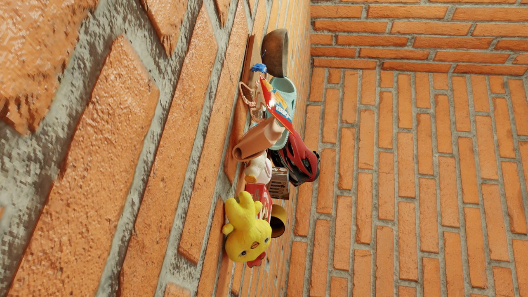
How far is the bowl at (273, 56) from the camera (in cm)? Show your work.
Endpoints: (276, 29), (276, 77)
Actual span ≈ 16.2 cm
Span in the image = 77 - 29 = 48 px
Focal length ≈ 380 px
Distance from the camera = focal length · actual span / span in the image = 380 · 16.2 / 48 = 128.2 cm
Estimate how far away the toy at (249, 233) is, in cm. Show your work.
Endpoints: (246, 191), (239, 262)
Actual span ≈ 18.2 cm
Span in the image = √((246 - 239)² + (262 - 191)²) = 71 px
Distance from the camera = focal length · actual span / span in the image = 380 · 18.2 / 71 = 97.4 cm
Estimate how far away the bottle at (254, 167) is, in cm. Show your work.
Endpoints: (262, 153), (255, 182)
Actual span ≈ 8.5 cm
Span in the image = √((262 - 255)² + (182 - 153)²) = 30 px
Distance from the camera = focal length · actual span / span in the image = 380 · 8.5 / 30 = 107.7 cm
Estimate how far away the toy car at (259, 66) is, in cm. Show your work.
Endpoints: (265, 49), (261, 72)
Actual span ≈ 6.3 cm
Span in the image = √((265 - 261)² + (72 - 49)²) = 23 px
Distance from the camera = focal length · actual span / span in the image = 380 · 6.3 / 23 = 104.1 cm
